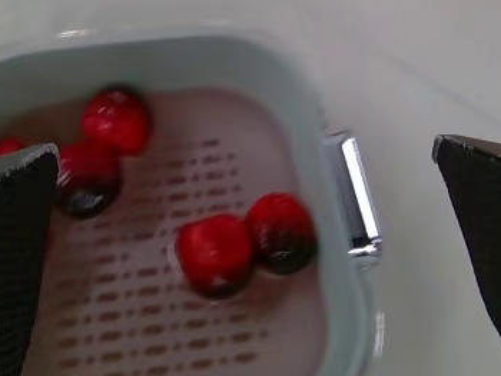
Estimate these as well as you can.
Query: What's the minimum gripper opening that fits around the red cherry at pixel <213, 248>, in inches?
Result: From the image, the width of the red cherry at pixel <213, 248> is estimated at 1.1 inches.
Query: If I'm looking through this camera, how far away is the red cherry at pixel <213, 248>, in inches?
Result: Along the camera's viewing axis, the red cherry at pixel <213, 248> is 8.2 inches out.
